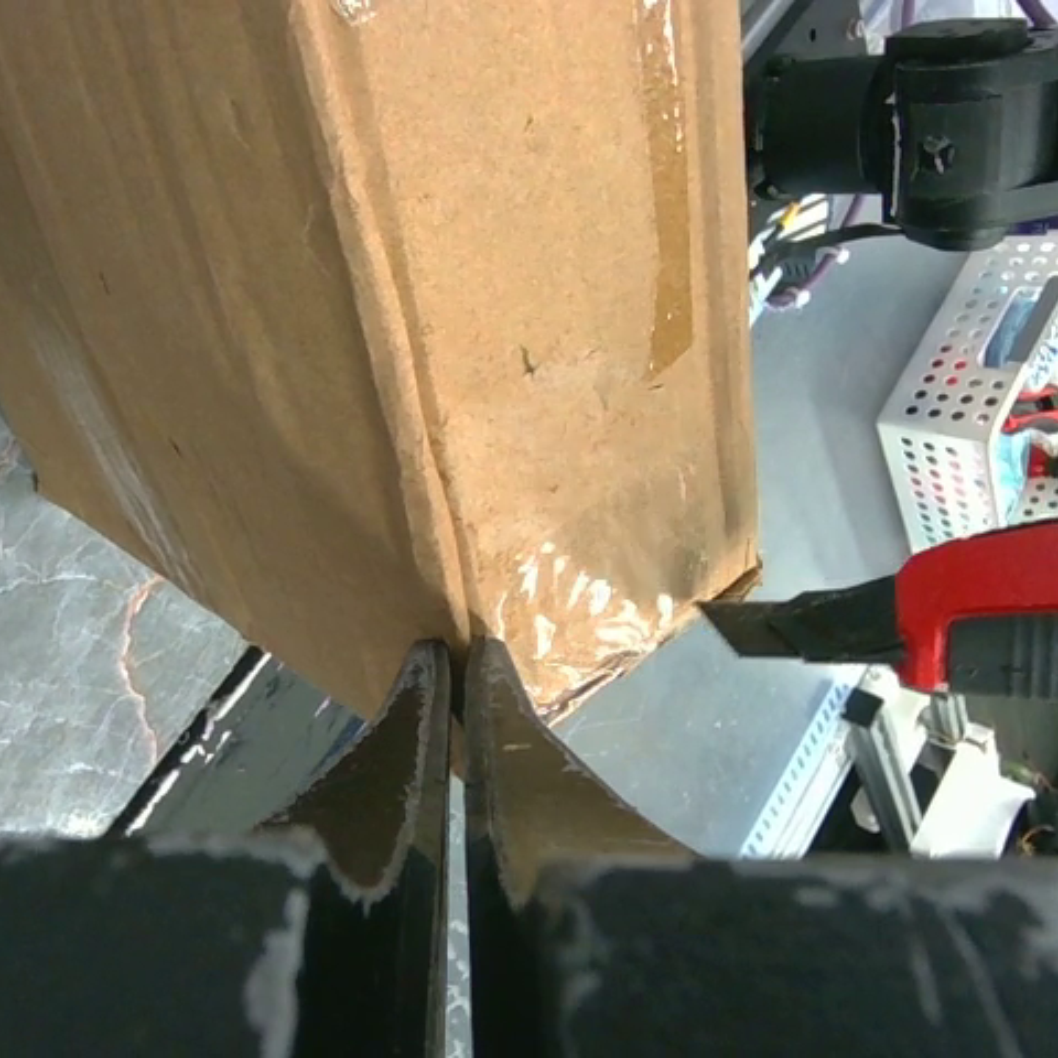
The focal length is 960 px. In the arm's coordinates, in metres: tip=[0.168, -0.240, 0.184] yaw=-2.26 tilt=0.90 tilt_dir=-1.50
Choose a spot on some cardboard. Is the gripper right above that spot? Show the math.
Cardboard: pixel (402, 287)
Going straight down, the gripper lands at: (112, 490)
Error right in the image ≈ -0.014 m (as if seen from straight overhead; perspective puts the point's pixel right of the landing spot)
Error up in the image ≈ 0.056 m
Image right, in the arm's axes = (cos(yaw), sin(yaw)) = (cos(-2.26), sin(-2.26)) = (-0.636, -0.772)
Image up, in the arm's axes = (-sin(yaw), cos(yaw)) = (0.772, -0.636)
Move = error right × image right + error up × image up = -0.014 × (-0.636, -0.772) + 0.056 × (0.772, -0.636) = (0.052, -0.025) m
Target = tip + move = (0.168, -0.240) + (0.052, -0.025) = (0.220, -0.265) m
Length of the move = √(0.052² + (-0.025)²) = 0.058 m
Lined up (within 0.02 m)? 0.058 ≥ 0.02, so no
